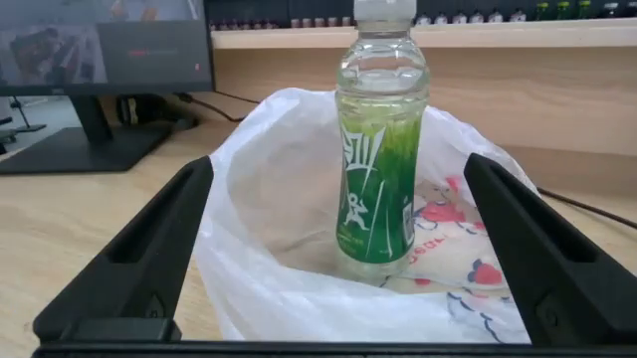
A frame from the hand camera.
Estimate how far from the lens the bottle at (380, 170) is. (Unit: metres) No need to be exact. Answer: 0.24
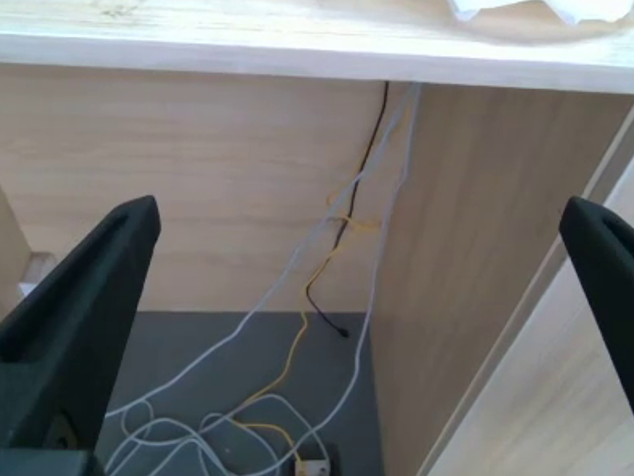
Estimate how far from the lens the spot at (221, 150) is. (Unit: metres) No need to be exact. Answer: 0.96
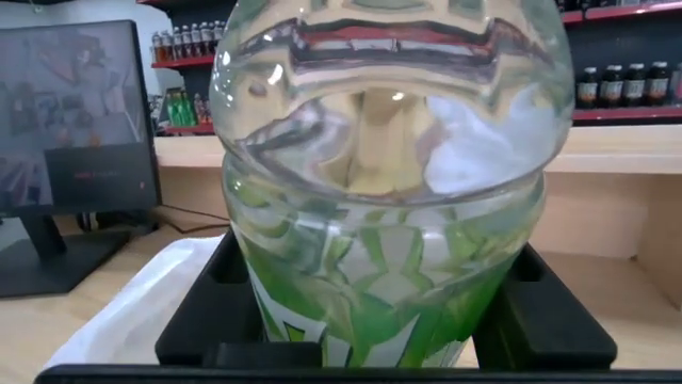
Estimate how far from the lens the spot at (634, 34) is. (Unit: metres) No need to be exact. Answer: 1.54
